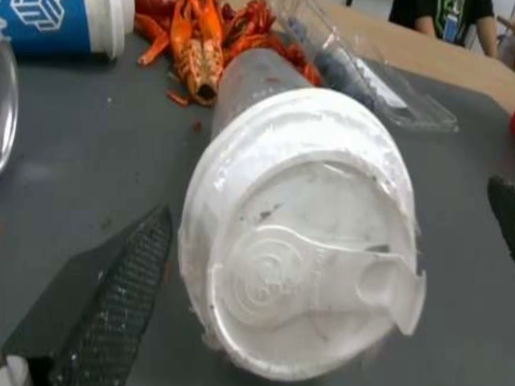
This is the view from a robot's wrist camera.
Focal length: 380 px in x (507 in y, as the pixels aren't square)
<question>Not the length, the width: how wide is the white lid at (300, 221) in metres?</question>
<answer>0.080 m</answer>
